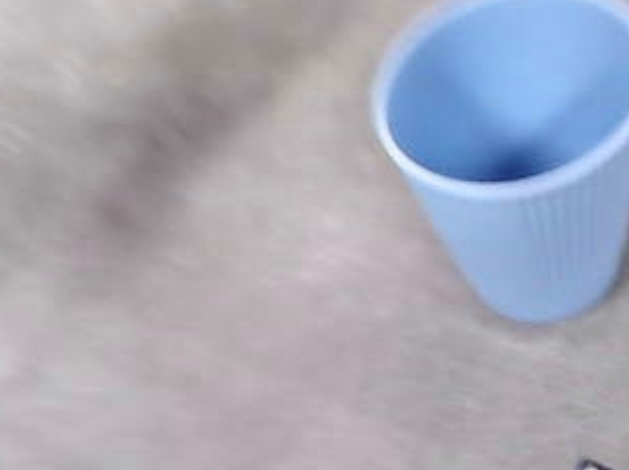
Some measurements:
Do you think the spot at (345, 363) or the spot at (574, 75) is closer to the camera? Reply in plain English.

That would be the spot at (574, 75).

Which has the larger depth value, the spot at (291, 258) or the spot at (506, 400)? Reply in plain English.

I think the spot at (291, 258).

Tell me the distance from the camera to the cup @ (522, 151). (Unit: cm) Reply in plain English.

Roughly 35.8 cm from the viewpoint.

